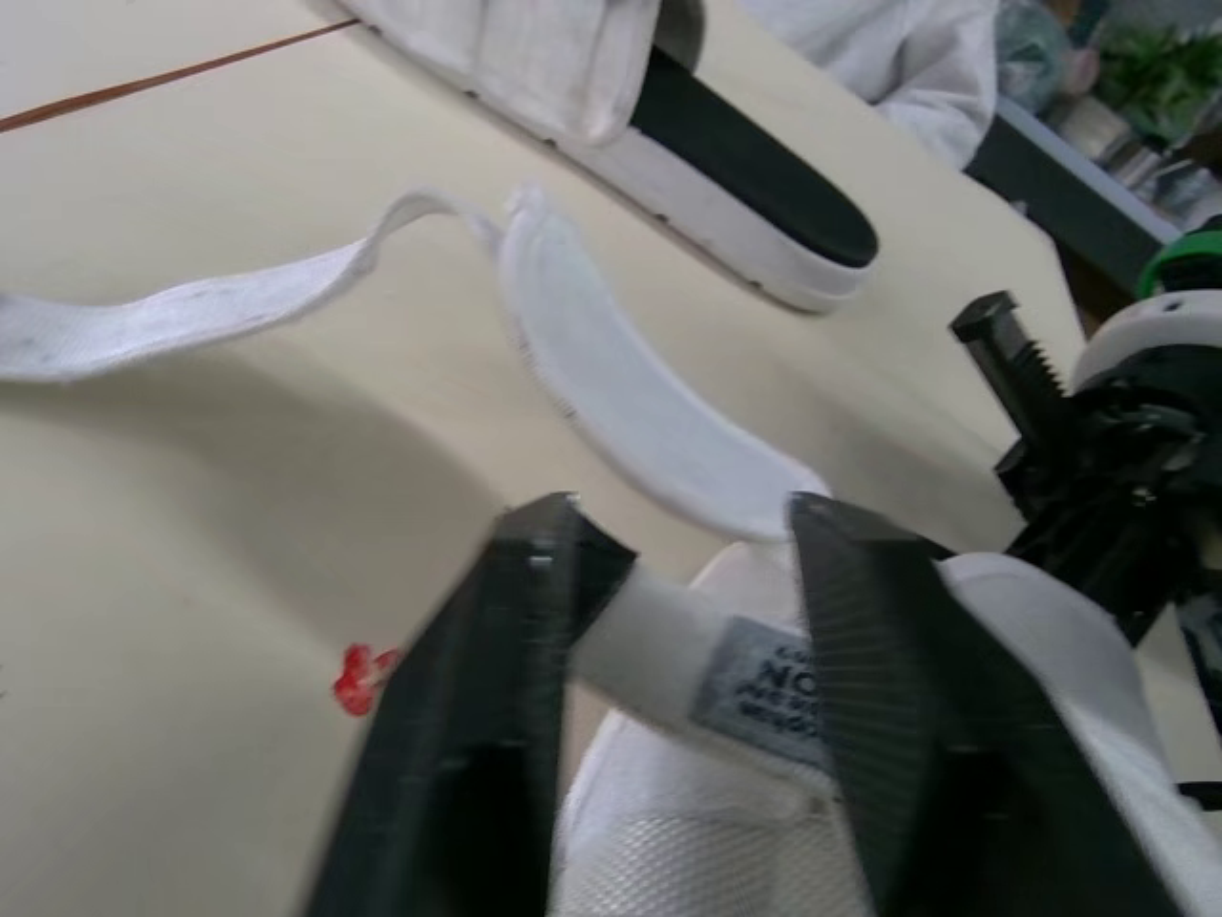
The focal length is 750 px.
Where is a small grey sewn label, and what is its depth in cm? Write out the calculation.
Position in the image: (757, 698)
Opposite edges: (756, 746), (793, 635)
Size in pixels = sqrt((793 - 756)**2 + (746 - 635)**2) = 117 px
Physical size ~ 1.4 cm
Depth = focal length * physical size / size in pixels = 750 * 1.4 / 117 = 9.0 cm
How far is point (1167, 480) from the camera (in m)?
0.169
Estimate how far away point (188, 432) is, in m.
0.132
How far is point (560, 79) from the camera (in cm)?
26.7
